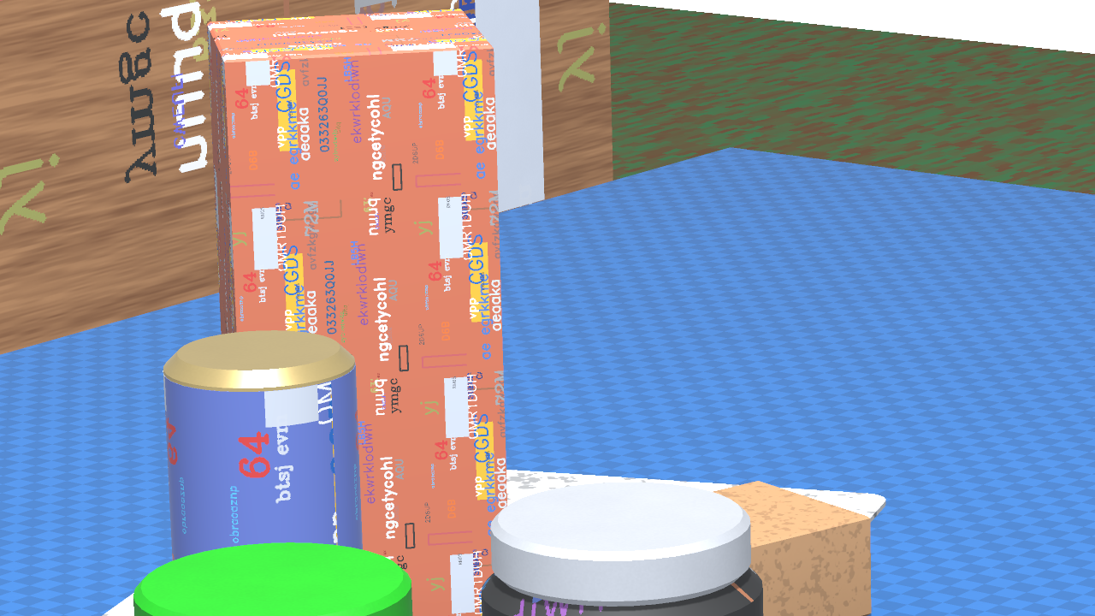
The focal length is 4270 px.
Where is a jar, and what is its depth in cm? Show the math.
Position in the image: (622, 553)
Opposite edges: (491, 548), (750, 548)
Size in the image = 750 - 491 = 259 px
Physical size ≈ 6.9 cm
Distance from the camera = focal length × physical size / size in the image = 4270 × 6.9 / 259 = 113.8 cm
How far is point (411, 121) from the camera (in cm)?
125.8
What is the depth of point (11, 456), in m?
1.59
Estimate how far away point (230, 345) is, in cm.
118.5
